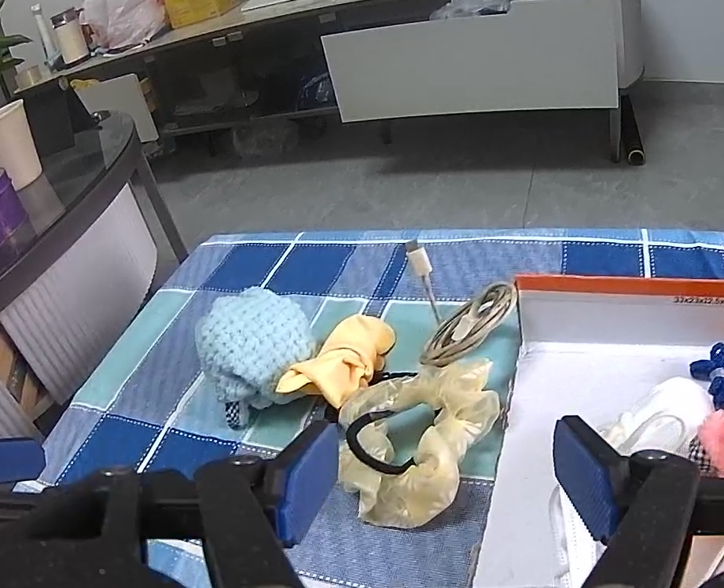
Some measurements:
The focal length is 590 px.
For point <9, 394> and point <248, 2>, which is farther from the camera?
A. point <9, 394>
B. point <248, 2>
B
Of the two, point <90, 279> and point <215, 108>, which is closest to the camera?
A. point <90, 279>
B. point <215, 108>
A
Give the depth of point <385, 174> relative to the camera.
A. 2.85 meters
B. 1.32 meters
B
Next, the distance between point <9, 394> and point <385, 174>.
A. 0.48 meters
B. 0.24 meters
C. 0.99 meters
C
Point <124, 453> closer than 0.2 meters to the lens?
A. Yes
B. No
B
